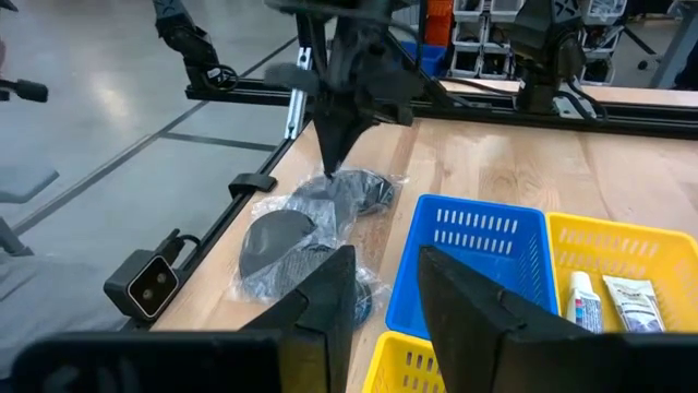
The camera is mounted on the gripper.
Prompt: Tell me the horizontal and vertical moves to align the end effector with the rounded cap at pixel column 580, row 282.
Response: right by 188 millimetres, then down by 118 millimetres

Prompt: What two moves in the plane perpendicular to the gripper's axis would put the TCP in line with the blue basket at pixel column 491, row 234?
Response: right by 127 millimetres, then down by 99 millimetres

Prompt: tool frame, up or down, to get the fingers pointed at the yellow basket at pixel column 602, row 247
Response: down

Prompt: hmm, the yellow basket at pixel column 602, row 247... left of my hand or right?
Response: right

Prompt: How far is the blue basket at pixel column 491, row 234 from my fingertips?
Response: 269 millimetres

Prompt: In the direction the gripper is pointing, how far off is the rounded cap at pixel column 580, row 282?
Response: 162 millimetres

